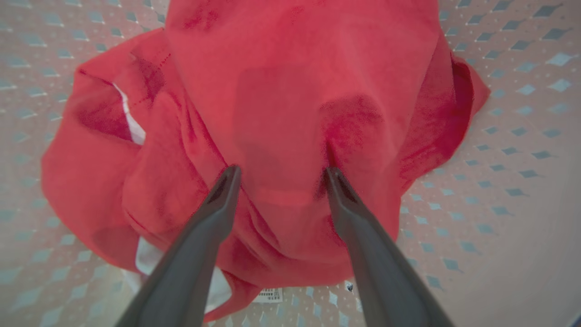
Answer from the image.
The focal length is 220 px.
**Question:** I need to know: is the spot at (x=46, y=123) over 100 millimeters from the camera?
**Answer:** yes

